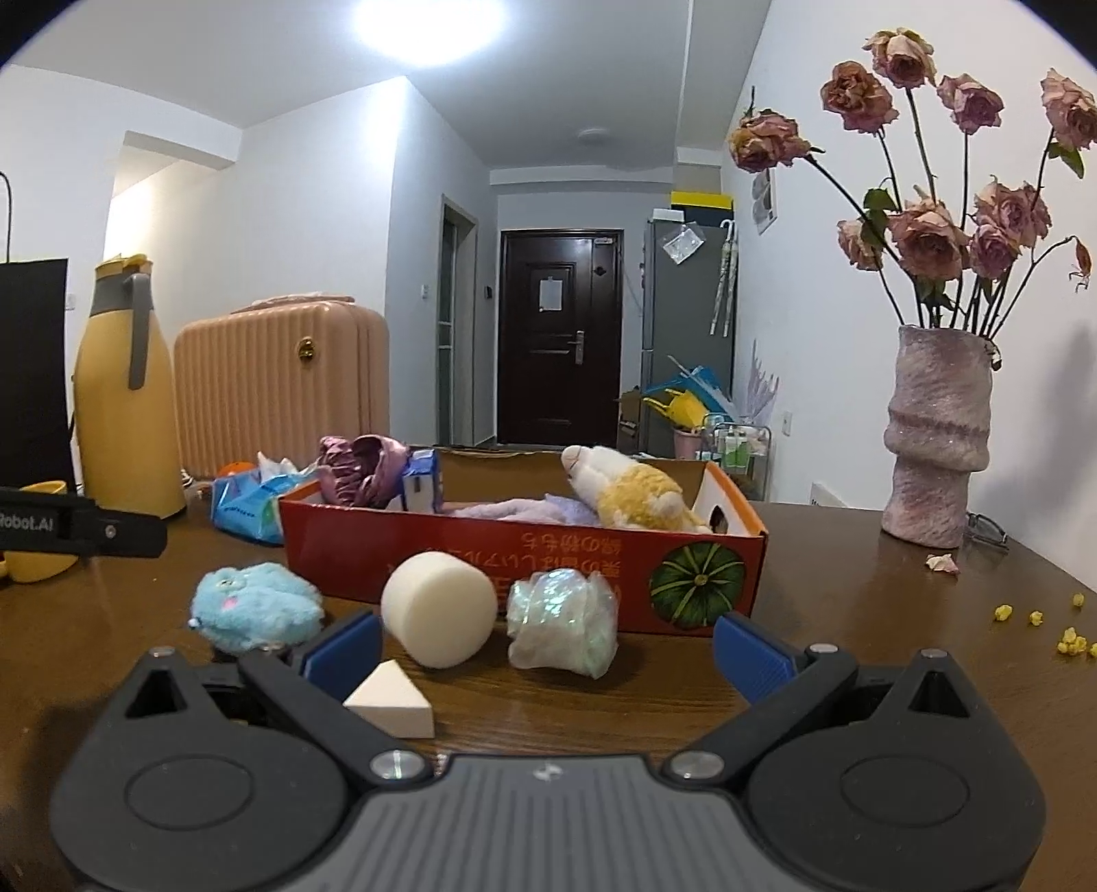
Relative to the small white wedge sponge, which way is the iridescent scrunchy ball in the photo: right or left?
right

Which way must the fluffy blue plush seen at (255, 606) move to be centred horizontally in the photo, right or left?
right

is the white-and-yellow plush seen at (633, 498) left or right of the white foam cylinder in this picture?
right

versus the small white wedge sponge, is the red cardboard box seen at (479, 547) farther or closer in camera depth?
farther

